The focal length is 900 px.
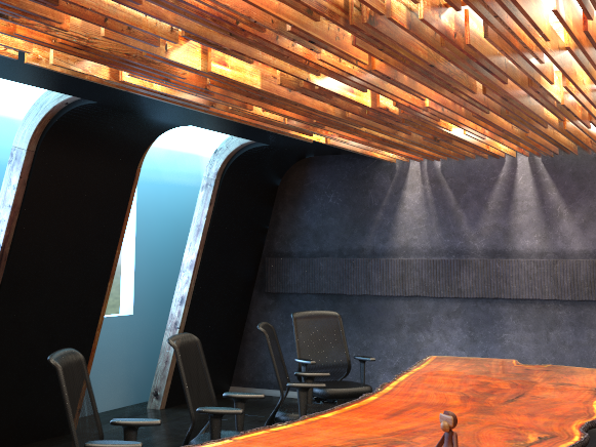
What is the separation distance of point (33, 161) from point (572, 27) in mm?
4902

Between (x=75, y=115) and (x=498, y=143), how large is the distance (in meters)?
4.66

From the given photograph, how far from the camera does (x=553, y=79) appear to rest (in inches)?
245

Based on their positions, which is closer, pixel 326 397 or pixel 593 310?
pixel 326 397

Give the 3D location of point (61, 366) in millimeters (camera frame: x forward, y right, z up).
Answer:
(5034, -1292, -770)

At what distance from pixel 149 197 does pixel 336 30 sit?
6.88m

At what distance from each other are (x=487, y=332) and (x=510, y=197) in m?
1.59

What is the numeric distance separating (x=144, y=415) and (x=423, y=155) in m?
4.31

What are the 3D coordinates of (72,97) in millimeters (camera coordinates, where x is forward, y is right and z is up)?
(7564, -1933, 1060)

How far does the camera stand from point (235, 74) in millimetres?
5973

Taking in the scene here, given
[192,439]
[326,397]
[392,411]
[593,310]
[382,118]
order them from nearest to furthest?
[392,411] < [192,439] < [382,118] < [326,397] < [593,310]

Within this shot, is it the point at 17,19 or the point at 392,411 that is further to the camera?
the point at 392,411

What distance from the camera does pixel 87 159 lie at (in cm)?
845

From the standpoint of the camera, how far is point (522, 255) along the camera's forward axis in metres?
10.9

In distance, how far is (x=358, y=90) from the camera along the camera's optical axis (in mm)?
6898

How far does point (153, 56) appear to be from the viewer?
5330 millimetres

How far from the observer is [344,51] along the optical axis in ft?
16.9

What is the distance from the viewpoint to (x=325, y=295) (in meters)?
11.9

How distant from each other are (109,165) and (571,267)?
5358 mm

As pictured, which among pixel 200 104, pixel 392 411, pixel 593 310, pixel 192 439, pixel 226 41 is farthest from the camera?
pixel 593 310

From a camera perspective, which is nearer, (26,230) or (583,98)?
(583,98)

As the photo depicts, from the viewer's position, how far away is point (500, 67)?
566 cm

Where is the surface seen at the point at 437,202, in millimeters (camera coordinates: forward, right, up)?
(11290, 1708, 272)
